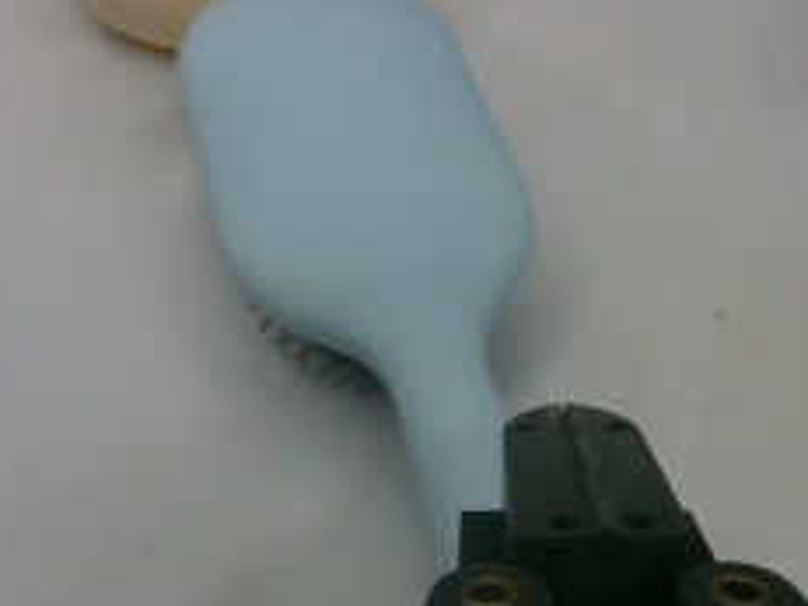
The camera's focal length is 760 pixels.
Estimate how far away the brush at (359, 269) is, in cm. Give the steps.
Physical span ≈ 6.7 cm
Edges: (269, 314), (526, 186)
Span in pixels = √((526 − 269)² + (314 − 186)²) = 287 px
Distance = focal length × physical span ÷ span in pixels = 760 × 6.7 ÷ 287 = 17.7 cm
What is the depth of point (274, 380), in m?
0.19
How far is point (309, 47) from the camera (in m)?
0.18
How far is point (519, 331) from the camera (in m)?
0.20
